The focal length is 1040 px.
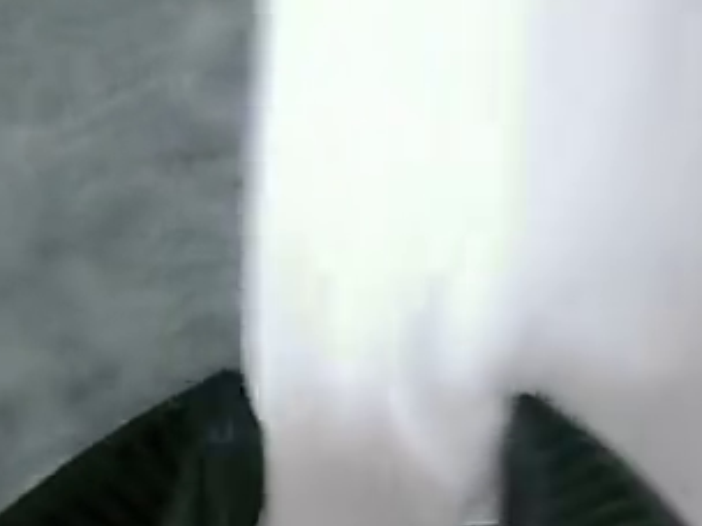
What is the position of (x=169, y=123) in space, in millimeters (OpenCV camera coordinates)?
(-18, -14, 103)

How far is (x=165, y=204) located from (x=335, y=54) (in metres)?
0.02

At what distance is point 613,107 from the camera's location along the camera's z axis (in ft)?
0.35

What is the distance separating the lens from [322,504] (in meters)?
0.12

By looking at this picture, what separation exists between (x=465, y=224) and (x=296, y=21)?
0.03 m

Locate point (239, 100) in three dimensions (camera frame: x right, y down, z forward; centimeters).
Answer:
(-1.1, -1.6, 10.2)

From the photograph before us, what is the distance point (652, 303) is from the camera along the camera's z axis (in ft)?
0.38

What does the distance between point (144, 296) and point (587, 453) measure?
4.9cm

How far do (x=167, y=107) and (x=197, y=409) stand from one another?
3.4 centimetres

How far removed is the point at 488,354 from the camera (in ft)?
0.38

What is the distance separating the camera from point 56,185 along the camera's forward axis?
0.10 meters

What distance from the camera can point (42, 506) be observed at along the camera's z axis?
101mm

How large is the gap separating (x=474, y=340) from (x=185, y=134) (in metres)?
0.04

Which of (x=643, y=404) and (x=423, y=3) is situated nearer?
(x=423, y=3)

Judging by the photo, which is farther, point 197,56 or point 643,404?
point 643,404

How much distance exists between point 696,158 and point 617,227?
1.1 cm

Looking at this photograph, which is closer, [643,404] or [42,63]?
[42,63]

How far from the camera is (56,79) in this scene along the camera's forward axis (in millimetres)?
100

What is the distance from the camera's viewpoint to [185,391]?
0.377 feet

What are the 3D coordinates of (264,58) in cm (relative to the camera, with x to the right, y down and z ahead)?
(-0.8, -2.0, 10.1)

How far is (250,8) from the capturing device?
0.324 ft
